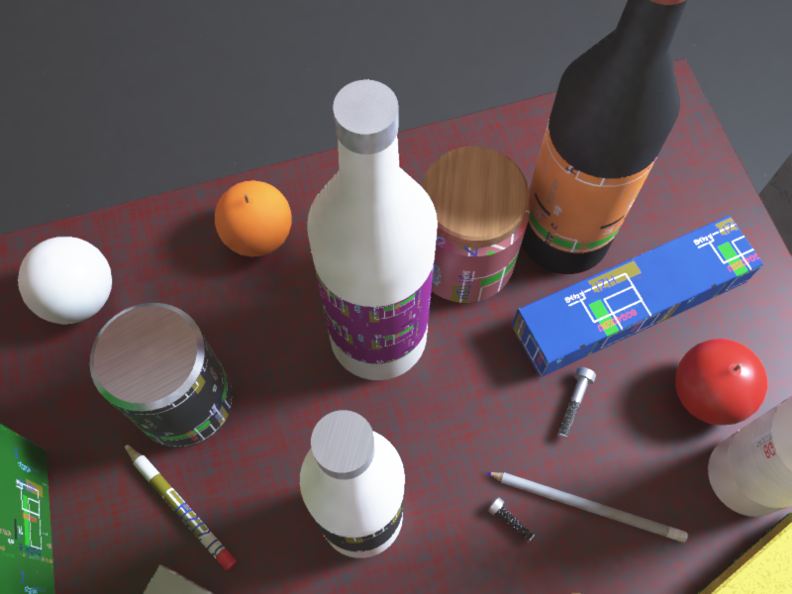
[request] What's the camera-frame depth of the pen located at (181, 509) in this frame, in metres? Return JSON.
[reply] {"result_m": 0.606}
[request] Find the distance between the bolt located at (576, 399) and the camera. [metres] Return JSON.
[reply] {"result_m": 0.636}
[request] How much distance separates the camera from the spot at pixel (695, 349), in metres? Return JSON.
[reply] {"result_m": 0.618}
